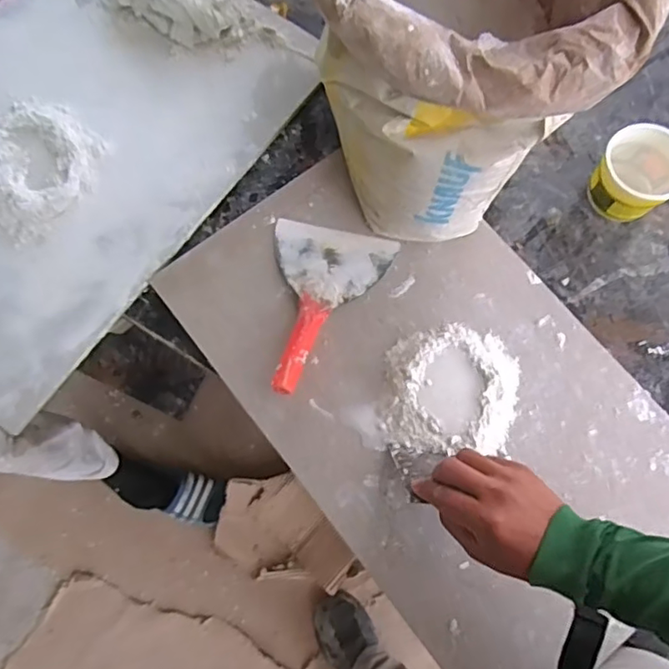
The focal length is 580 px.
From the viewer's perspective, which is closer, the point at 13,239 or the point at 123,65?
the point at 13,239

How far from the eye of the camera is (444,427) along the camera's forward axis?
60.2cm

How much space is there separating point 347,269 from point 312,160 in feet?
0.525

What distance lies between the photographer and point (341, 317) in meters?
0.647

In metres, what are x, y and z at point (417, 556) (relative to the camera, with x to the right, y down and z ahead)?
(0.083, 0.223, 0.586)

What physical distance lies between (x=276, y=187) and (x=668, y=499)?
1.806 feet

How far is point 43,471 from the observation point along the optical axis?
43.64 inches

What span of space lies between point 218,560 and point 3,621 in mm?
485

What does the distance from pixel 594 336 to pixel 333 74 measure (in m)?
0.396

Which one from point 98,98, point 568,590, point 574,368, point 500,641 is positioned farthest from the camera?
point 98,98

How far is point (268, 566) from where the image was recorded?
131.8 centimetres

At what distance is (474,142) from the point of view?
557 mm

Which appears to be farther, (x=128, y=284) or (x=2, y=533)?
(x=2, y=533)

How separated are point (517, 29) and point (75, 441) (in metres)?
1.028

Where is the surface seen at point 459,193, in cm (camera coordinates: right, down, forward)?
(12.7, -14.3, 59.5)

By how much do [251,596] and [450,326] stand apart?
0.941m

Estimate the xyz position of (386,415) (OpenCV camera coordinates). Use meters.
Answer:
(0.055, 0.086, 0.618)

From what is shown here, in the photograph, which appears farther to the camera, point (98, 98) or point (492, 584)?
point (98, 98)

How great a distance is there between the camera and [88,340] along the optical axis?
2.112ft

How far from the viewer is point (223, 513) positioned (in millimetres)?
1313

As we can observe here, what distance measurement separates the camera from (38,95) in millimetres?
710

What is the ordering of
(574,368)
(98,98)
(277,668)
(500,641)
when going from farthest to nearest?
(277,668) → (98,98) → (574,368) → (500,641)

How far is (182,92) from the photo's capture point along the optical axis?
72.5 cm
